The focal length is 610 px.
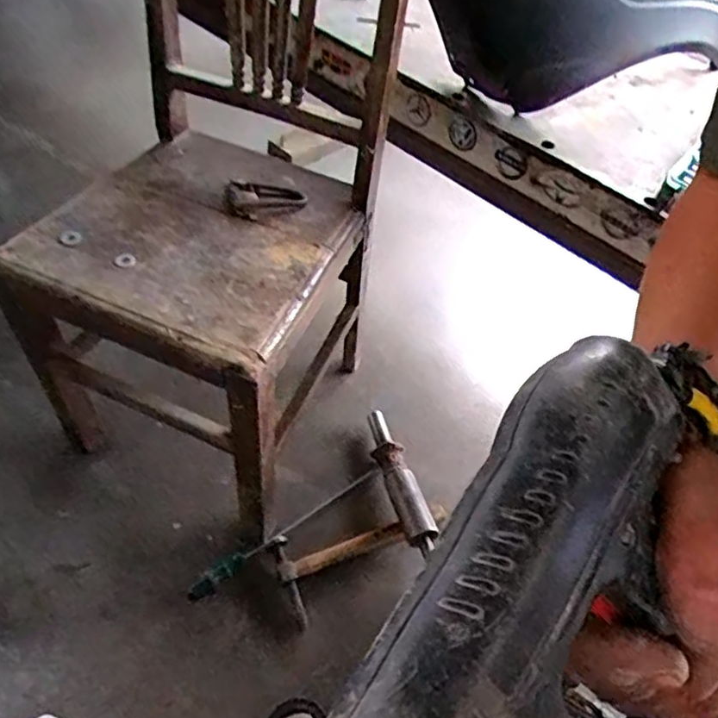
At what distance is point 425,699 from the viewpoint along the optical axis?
156 mm

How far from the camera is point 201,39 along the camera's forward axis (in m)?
0.897

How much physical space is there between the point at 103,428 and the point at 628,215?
868mm

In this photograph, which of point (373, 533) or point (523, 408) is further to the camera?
point (373, 533)

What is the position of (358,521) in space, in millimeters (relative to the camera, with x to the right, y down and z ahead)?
(-1, 276, 1036)

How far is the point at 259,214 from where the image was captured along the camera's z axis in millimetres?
864

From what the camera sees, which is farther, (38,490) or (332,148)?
(332,148)

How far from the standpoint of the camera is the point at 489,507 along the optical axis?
7.37 inches

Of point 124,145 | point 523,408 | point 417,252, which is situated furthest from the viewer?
point 417,252

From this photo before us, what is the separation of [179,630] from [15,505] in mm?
350

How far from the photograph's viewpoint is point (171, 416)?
85.4 cm

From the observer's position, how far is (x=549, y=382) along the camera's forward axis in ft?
0.691

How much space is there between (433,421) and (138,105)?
77.0 centimetres

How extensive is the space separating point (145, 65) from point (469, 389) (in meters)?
0.833

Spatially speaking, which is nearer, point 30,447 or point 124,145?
point 124,145

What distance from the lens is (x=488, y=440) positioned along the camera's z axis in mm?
1207

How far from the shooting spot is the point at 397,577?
96.9cm

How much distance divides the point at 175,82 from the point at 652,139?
703mm

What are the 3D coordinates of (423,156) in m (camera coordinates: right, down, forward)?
(0.096, -0.300, 0.905)

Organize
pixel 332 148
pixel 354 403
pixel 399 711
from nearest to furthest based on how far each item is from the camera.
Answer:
pixel 399 711, pixel 354 403, pixel 332 148

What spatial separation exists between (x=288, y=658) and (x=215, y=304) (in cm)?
53.7

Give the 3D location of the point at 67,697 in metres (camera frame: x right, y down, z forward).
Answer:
(-0.409, 0.476, 0.860)

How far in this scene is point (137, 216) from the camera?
853 mm
